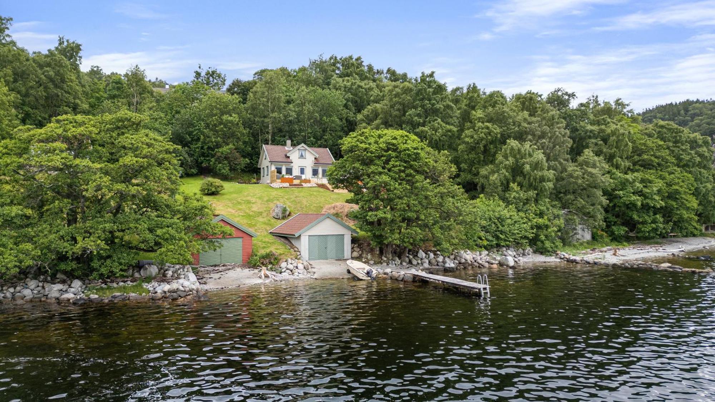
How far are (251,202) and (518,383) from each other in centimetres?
4810

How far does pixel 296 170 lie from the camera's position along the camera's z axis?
240ft

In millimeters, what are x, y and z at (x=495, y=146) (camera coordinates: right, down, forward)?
(20920, -8281, 66938)

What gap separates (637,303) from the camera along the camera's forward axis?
29.5 meters

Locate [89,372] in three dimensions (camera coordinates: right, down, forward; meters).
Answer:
(-10.67, 6.83, 17.62)

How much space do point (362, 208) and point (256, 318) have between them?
22.5 metres

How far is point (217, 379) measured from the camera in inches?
663

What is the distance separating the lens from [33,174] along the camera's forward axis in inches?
1239

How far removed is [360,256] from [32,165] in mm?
30283

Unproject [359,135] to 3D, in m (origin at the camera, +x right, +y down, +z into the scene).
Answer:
(0.18, -7.14, 48.53)

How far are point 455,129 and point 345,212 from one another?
25.3 metres

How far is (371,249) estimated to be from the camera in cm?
4922

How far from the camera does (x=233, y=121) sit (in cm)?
7769

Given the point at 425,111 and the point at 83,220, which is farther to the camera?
the point at 425,111

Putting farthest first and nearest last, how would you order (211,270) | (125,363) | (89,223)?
1. (211,270)
2. (89,223)
3. (125,363)

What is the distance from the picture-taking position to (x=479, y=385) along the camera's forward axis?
16219 millimetres

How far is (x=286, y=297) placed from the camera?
106 ft

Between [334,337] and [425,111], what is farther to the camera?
[425,111]

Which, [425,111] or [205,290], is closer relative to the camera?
[205,290]

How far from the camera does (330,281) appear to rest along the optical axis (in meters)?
39.2

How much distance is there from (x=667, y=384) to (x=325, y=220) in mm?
34696

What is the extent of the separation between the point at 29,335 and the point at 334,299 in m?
17.4

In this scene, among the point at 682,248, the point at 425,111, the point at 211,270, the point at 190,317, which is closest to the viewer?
the point at 190,317
